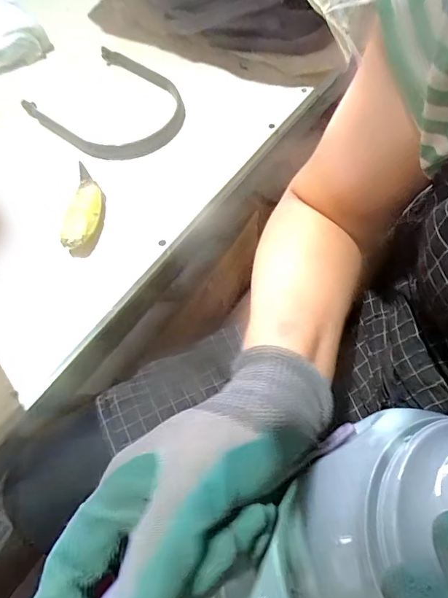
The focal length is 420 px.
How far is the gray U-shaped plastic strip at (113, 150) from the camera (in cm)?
60.2
